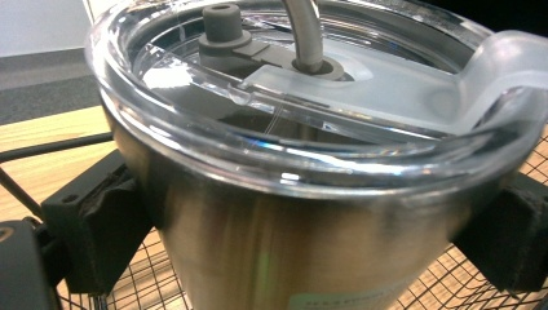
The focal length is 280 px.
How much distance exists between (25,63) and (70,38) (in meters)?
0.234

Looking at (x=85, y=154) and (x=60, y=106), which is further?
(x=60, y=106)

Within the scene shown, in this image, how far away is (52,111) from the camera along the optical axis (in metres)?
1.166

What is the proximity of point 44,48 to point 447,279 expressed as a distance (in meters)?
1.739

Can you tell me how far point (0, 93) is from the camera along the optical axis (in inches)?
47.73

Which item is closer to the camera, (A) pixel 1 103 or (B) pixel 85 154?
(B) pixel 85 154

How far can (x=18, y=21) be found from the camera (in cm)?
120.2

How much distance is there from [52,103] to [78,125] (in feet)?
3.952

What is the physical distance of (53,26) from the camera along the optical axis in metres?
1.268

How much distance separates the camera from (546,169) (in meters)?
0.306

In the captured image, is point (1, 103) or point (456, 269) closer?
point (456, 269)

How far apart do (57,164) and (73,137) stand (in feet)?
0.112

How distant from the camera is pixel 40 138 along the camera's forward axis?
264 millimetres

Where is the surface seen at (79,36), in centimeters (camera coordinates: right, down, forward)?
(-94.3, -57.5, 134.8)

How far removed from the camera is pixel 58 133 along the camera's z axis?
27.1cm

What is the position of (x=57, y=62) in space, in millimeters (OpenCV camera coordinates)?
(-1061, -454, 1362)

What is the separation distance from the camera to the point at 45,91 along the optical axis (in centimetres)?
124.7

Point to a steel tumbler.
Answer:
(291, 238)
